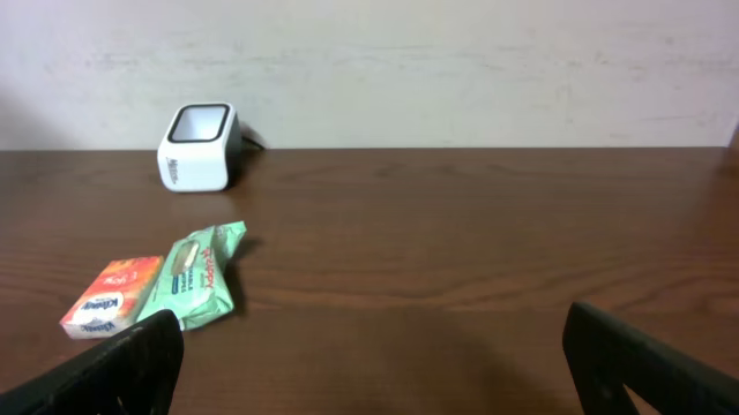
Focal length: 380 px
What's the horizontal offset of the orange pack at (104,311) from the tool tip in this view? Answer in cm. Use signs: + is right.
=> -19.9
For the teal packet at (191,289), what's the left/right correction for the gripper? Answer in cm. Use signs: + is right.
=> -13.8
Does the TCP fall short of the orange pack at (104,311) after 11 centimeters along its heading?
=> Yes
What forward advance puts the fingertips level with the teal packet at (191,289)? Answer in cm.
=> 16.5
